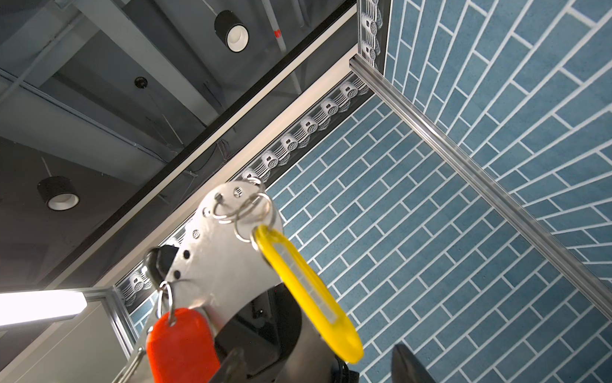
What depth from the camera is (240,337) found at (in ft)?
0.38

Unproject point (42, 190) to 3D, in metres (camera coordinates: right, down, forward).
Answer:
(-1.556, 0.002, 1.557)

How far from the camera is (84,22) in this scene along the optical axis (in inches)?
59.26

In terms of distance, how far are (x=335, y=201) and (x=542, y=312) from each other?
54.8 centimetres

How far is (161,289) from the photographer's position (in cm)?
10.2

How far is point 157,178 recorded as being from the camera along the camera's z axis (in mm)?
2090

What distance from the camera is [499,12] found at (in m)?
0.39

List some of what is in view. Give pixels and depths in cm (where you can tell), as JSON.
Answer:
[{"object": "yellow tag", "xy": [306, 289]}, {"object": "red tag", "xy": [181, 355], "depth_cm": 9.1}]

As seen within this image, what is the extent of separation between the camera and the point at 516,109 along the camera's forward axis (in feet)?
1.48

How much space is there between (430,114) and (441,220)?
26.5 centimetres

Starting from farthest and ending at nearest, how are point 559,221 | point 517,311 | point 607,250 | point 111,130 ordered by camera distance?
point 111,130, point 517,311, point 559,221, point 607,250

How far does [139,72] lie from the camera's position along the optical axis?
2.10 m

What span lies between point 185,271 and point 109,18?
6.369ft

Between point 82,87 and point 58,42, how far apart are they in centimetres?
53.4

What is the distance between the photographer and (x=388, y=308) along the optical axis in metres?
0.61

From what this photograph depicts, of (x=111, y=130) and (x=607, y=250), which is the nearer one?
(x=607, y=250)

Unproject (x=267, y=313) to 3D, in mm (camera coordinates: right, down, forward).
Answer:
(-21, 62, 132)

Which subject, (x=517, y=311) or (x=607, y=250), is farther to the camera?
(x=517, y=311)
